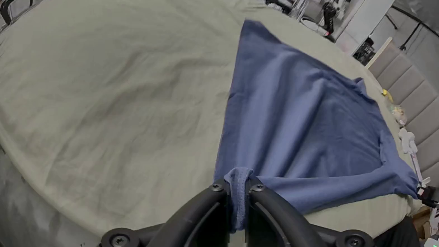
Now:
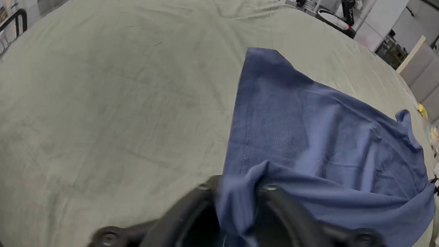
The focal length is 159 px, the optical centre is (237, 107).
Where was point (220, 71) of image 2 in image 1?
[232, 27]
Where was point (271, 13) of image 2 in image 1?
[258, 10]
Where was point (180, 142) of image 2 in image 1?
[218, 43]
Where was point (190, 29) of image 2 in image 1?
[211, 9]
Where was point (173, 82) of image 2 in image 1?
[210, 26]
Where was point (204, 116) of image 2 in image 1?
[228, 38]
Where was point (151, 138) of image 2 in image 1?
[205, 39]
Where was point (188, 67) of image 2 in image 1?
[216, 23]
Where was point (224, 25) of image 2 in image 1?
[230, 11]
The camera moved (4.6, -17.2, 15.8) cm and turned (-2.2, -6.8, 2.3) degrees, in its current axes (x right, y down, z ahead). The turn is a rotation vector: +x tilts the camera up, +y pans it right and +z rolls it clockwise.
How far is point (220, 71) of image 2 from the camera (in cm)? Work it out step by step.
Match in image 1: (232, 27)
Lens distortion: too large to triangulate
Depth ~ 21.1 cm
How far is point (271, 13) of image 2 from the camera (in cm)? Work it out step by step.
Match in image 1: (258, 10)
Lens distortion: too large to triangulate
Depth ~ 45.7 cm
